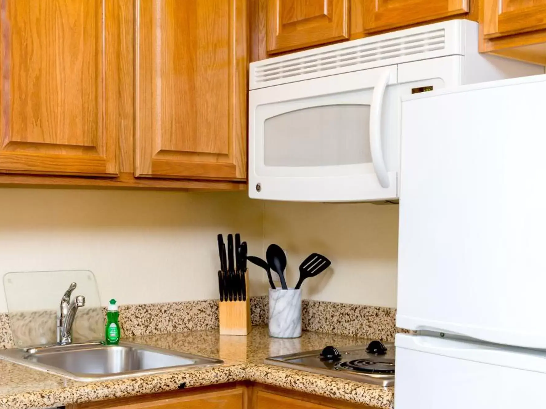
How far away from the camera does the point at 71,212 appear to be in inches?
98.0

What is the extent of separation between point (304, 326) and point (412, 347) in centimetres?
109

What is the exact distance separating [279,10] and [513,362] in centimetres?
134

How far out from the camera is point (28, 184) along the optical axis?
210 centimetres

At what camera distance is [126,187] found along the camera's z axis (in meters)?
2.48

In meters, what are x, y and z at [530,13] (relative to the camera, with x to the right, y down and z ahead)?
(0.56, -0.42, 1.85)

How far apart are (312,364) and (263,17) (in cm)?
106

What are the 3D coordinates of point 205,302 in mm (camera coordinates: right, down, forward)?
(-232, 334, 2772)

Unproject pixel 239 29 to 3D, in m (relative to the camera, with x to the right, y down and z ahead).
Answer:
(-0.10, -0.53, 2.48)

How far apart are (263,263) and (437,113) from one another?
1.13m

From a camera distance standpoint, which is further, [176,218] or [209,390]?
[176,218]

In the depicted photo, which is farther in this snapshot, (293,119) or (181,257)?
(181,257)

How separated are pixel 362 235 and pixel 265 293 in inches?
19.6

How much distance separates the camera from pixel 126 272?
2610 millimetres

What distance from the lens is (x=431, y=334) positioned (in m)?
1.71

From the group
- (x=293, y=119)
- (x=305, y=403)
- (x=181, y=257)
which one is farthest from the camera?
(x=181, y=257)

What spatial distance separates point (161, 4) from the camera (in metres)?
2.31

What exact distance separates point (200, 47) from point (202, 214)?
0.65 m

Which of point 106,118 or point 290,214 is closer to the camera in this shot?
point 106,118

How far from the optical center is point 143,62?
2.26 meters

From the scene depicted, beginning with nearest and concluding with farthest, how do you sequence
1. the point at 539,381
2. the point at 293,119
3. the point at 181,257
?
the point at 539,381 → the point at 293,119 → the point at 181,257

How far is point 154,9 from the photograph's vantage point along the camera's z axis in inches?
90.1

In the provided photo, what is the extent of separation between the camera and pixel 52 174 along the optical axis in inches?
82.2
